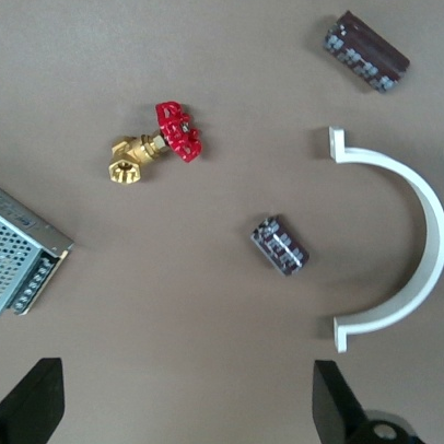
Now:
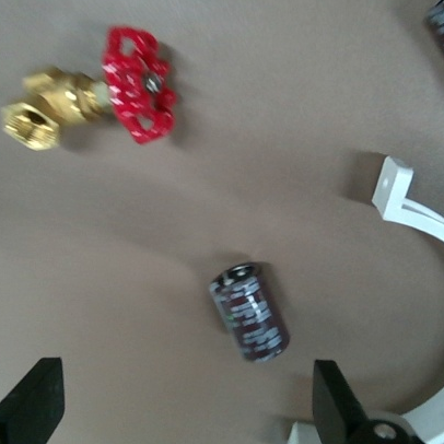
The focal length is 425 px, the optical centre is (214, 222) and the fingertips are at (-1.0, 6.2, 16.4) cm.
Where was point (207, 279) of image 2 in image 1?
[248, 234]
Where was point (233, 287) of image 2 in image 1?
[263, 231]
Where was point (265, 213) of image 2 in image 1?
[270, 183]
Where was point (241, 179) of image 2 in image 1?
[249, 167]
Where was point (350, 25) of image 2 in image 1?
[283, 62]
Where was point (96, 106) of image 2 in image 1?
[157, 149]
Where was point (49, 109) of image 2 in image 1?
[132, 159]
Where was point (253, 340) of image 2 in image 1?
[285, 259]
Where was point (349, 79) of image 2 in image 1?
[293, 91]
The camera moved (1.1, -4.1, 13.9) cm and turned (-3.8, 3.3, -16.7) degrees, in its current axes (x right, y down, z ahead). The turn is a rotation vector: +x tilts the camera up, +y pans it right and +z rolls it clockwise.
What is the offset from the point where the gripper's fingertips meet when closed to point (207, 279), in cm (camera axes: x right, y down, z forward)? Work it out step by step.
Same point in image 1: (248, 234)
Lens distortion: small
Corrected for the turn = (248, 234) rotated by (3.8, -3.3, 16.7) degrees = (223, 212)
Shift in y = 212 - 279 = -67 px
Pixels from centre = 212 - 222 = -10 px
Depth = (focal length · move down - pixels from centre · move ahead) / shift = (425 · (-4.1) - (-10) · 13.9) / (-67) = (-1742.5 - (-139)) / (-67) = -1603.5 / (-67) = 23.9 cm
Right of the camera = (x - centre x) · depth / focal length = (207 - 214) · 23.9 / 425 = -0.4 cm
Down from the camera = (y - centre y) · depth / focal length = (279 - 222) · 23.9 / 425 = 3.2 cm
From the fingertips = (right, down, depth) - fingertips = (-0.4, 3.2, 23.9) - (-1.0, 6.2, 16.4) = (0.6, -3.0, 7.5) cm
If I closed now, would that point be between the fingertips? no
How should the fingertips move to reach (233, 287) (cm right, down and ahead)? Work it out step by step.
Same point in image 1: (263, 231)
Lens distortion: small
Corrected for the turn = (263, 231) rotated by (3.8, -3.3, 16.7) degrees = (238, 213)
Shift in y = 213 - 287 = -74 px
Pixels from centre = 213 - 222 = -9 px
Depth = (focal length · move down - pixels from centre · move ahead) / shift = (425 · (-4.1) - (-9) · 13.9) / (-74) = (-1742.5 - (-125.1)) / (-74) = -1617.4 / (-74) = 21.9 cm
Right of the camera = (x - centre x) · depth / focal length = (233 - 214) · 21.9 / 425 = 1.0 cm
Down from the camera = (y - centre y) · depth / focal length = (287 - 222) · 21.9 / 425 = 3.3 cm
From the fingertips = (right, down, depth) - fingertips = (1.0, 3.3, 21.9) - (-1.0, 6.2, 16.4) = (2.0, -2.9, 5.5) cm
If I closed now, would that point be between the fingertips? no
